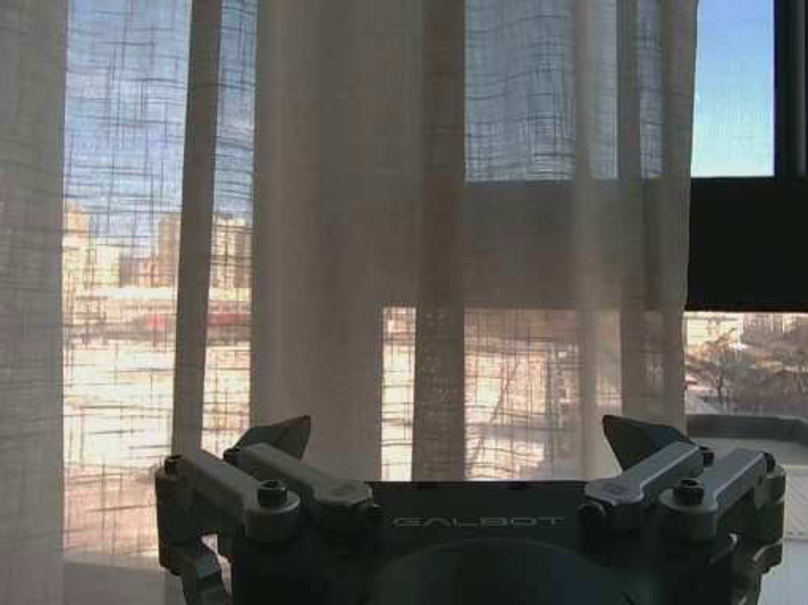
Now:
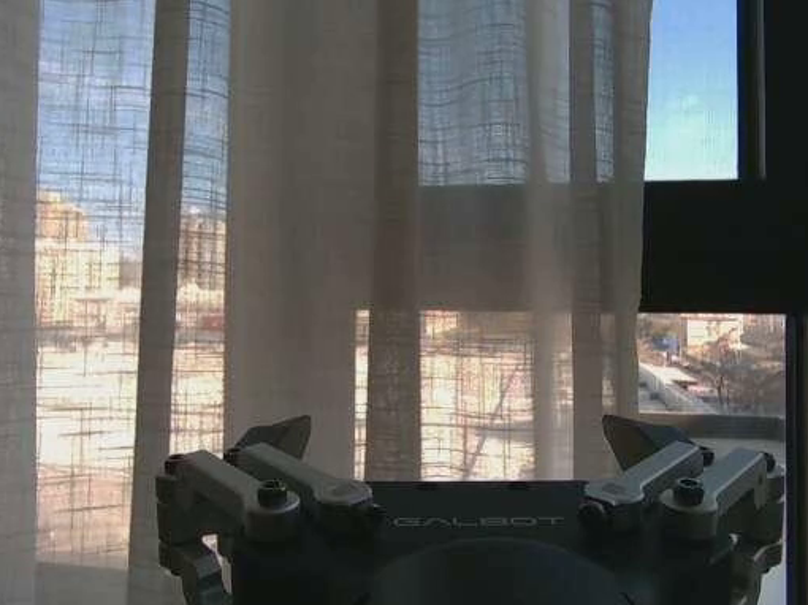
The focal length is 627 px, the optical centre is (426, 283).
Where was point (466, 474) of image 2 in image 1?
[512, 474]
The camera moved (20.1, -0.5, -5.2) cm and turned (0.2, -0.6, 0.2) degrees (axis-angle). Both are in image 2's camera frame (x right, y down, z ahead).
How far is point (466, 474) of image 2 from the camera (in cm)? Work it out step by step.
Same point in image 1: (512, 474)
Lens distortion: small
With the camera's turn undone = (512, 474) rotated by (-0.2, 0.6, -0.2) degrees = (519, 476)
Shift in x = 519 - 466 = 53 px
Pixels from centre = 519 - 426 = 93 px
Depth = (focal length * move right - pixels from centre * move ahead) / shift = (627 * 20.1 - 93 * (-5.2)) / 53 = (12602.7 - (-483.6)) / 53 = 13086.3 / 53 = 246.9 cm
